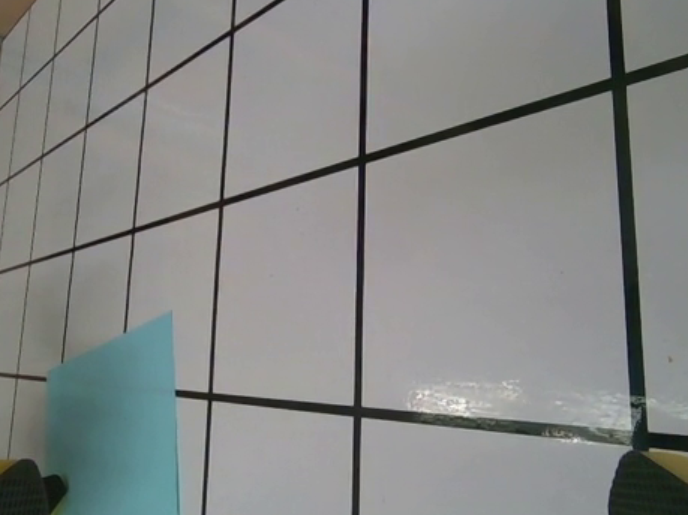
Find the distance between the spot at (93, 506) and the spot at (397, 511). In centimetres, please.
Approx. 24.9cm.
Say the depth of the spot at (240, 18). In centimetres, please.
Approx. 32.5cm.
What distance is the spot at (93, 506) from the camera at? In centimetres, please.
Approx. 36.4cm.
